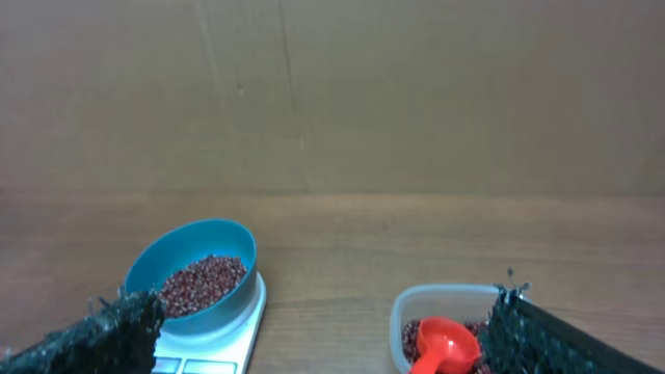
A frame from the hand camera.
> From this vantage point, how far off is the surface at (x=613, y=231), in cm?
53.4 centimetres.
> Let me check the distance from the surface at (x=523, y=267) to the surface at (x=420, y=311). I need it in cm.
20.1 centimetres.
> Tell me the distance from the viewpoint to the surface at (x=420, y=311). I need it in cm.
40.7 centimetres.
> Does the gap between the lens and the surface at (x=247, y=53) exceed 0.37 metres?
Yes.
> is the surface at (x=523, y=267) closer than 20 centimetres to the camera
No.
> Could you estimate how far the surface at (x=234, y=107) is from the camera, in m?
0.634 metres.
